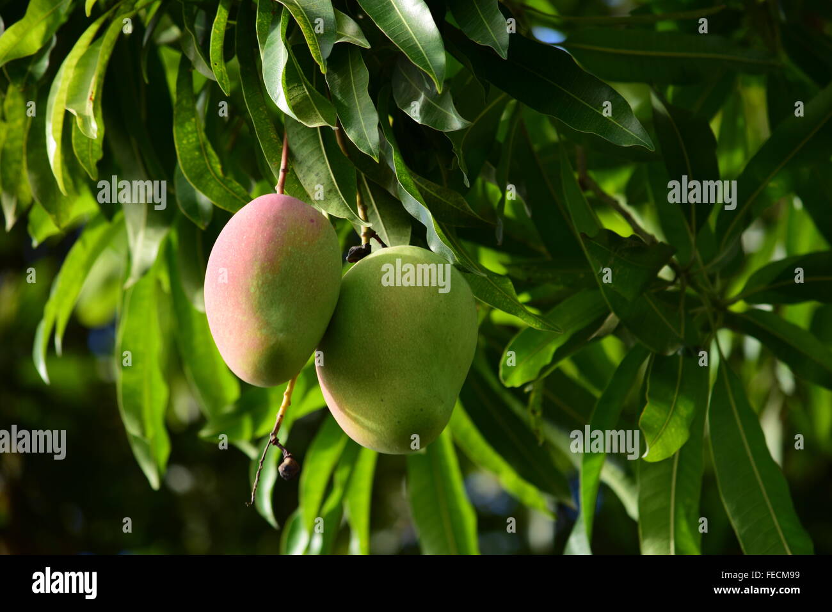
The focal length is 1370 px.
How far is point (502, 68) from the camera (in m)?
0.884
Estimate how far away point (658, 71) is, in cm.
106.6
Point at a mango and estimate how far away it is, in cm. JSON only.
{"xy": [398, 348], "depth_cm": 72.3}
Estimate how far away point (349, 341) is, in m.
0.729
